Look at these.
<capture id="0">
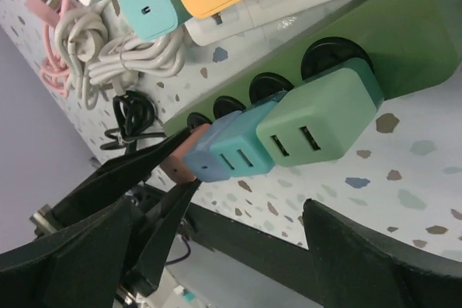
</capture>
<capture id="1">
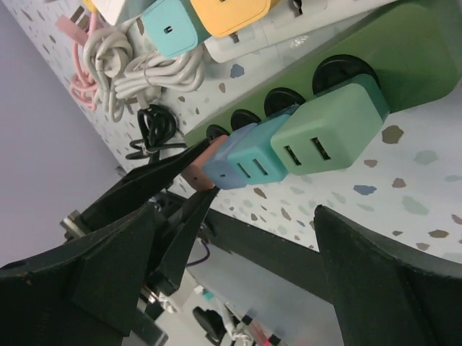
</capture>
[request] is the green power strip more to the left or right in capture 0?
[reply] right
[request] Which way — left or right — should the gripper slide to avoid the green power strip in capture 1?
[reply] left
